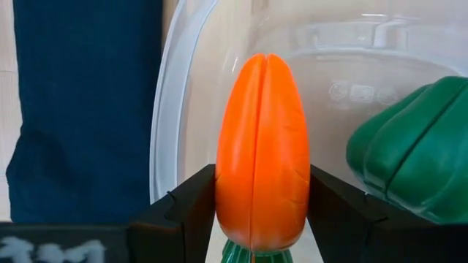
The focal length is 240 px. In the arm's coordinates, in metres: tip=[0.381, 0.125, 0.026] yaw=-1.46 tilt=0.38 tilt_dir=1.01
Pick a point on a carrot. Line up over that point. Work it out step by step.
Carrot: at (262, 160)
Spot straight below the gripper: (258, 172)
Offset right in the picture ≈ 0.008 m
Offset up in the picture ≈ 0.013 m
Picture right, in the arm's axes = (cos(yaw), sin(yaw)) = (cos(-1.46), sin(-1.46)) = (0.111, -0.994)
Picture up, in the arm's axes = (-sin(yaw), cos(yaw)) = (0.994, 0.111)
Move = offset right × picture right + offset up × picture up = 0.008 × (0.111, -0.994) + 0.013 × (0.994, 0.111) = (0.014, -0.007) m
Target = tip + move = (0.381, 0.125) + (0.014, -0.007) = (0.395, 0.118) m
Distance to move = √(0.014² + (-0.007)²) = 0.016 m
Lined up already (within 0.02 m)? 0.016 < 0.02, so yes
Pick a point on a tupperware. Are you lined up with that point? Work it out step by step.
Tupperware: at (364, 50)
Spot straight below the gripper: (258, 172)
Offset right in the picture ≈ 0.046 m
Offset up in the picture ≈ 0.057 m
Picture right, in the arm's axes = (cos(yaw), sin(yaw)) = (cos(-1.46), sin(-1.46)) = (0.111, -0.994)
Picture up, in the arm's axes = (-sin(yaw), cos(yaw)) = (0.994, 0.111)
Move = offset right × picture right + offset up × picture up = 0.046 × (0.111, -0.994) + 0.057 × (0.994, 0.111) = (0.062, -0.039) m
Target = tip + move = (0.381, 0.125) + (0.062, -0.039) = (0.443, 0.086) m
Distance to move = √(0.062² + (-0.039)²) = 0.073 m
Lined up (within 0.02 m)? 0.073 ≥ 0.02, so no
